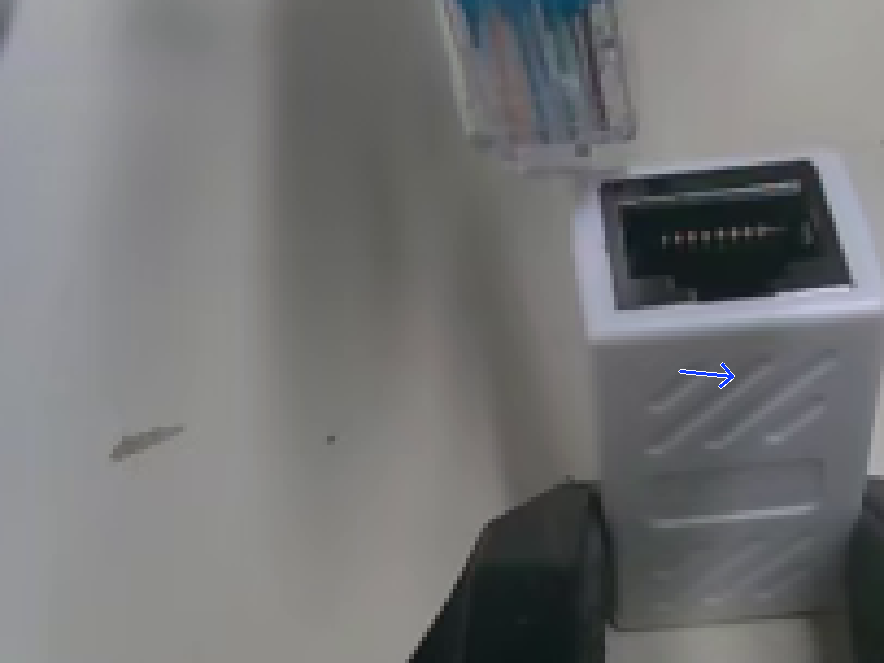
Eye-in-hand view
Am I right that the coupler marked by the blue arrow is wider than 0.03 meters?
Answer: No
